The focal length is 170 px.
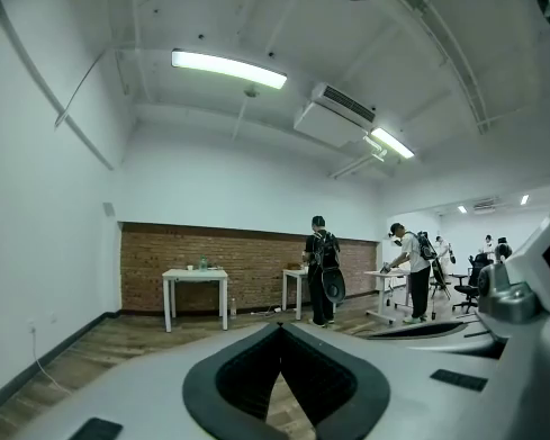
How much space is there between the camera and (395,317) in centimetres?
220.7

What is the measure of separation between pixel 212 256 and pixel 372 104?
3.58 meters

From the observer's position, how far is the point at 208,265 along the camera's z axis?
2519mm

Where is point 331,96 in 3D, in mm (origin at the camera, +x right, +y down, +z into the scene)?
(636, -1458, 1730)

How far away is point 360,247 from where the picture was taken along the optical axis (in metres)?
3.92

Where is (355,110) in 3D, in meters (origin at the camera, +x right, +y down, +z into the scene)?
(1.008, -1.415, 1.884)

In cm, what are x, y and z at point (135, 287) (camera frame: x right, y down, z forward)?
(-211.8, 95.6, 201.3)

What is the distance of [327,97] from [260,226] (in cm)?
207.7

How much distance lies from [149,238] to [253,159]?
216.7cm

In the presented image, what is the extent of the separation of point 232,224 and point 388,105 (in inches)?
127.54

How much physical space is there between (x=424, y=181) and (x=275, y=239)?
3717 millimetres

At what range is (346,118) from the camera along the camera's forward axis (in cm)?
205.6

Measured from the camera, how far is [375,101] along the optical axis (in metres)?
2.25

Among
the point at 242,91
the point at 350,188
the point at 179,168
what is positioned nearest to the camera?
the point at 242,91

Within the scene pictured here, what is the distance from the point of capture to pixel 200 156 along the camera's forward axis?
8.642ft

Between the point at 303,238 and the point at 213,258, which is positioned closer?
the point at 213,258

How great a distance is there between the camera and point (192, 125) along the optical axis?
2638mm

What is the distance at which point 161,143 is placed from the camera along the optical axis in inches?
94.67

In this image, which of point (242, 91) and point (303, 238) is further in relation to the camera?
point (303, 238)

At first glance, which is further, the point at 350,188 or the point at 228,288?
the point at 350,188

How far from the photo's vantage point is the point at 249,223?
2.77 m

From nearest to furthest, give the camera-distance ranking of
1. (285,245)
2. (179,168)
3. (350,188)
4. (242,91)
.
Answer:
(242,91)
(179,168)
(285,245)
(350,188)

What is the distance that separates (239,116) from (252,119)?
233mm
